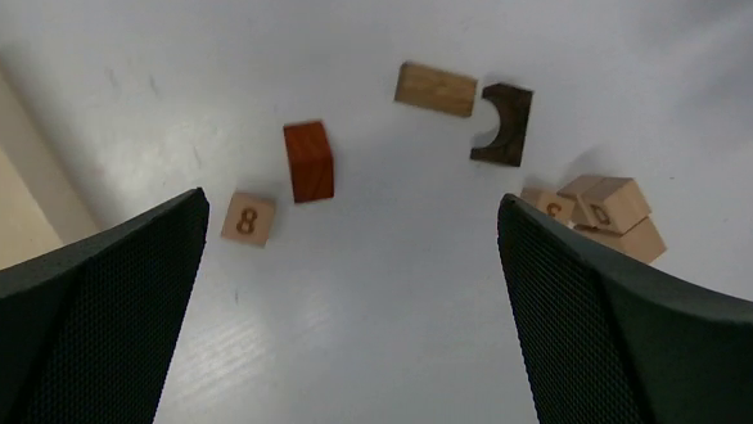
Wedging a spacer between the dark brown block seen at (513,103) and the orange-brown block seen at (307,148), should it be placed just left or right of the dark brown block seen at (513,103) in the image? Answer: left
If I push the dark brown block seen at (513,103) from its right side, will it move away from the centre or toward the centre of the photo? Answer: toward the centre
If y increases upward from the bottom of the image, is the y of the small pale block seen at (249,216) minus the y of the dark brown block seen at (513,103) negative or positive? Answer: negative
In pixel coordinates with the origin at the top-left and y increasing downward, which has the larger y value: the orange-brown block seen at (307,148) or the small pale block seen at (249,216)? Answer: the small pale block
